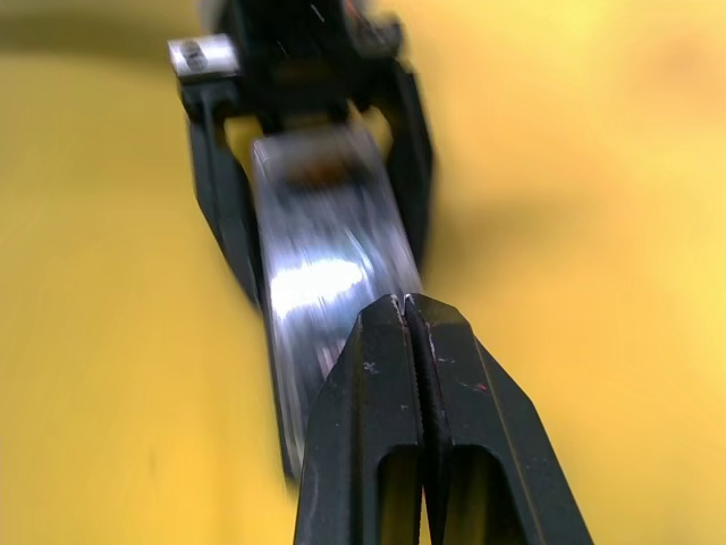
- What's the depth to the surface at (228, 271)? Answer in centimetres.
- It's about 16.0 centimetres away.
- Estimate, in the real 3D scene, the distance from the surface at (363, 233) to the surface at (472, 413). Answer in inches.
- roughly 3.0 inches
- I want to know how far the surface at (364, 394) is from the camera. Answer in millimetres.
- About 62 millimetres.
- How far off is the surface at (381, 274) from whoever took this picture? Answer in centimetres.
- Maybe 12.3 centimetres.
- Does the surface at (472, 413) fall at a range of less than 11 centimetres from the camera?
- yes
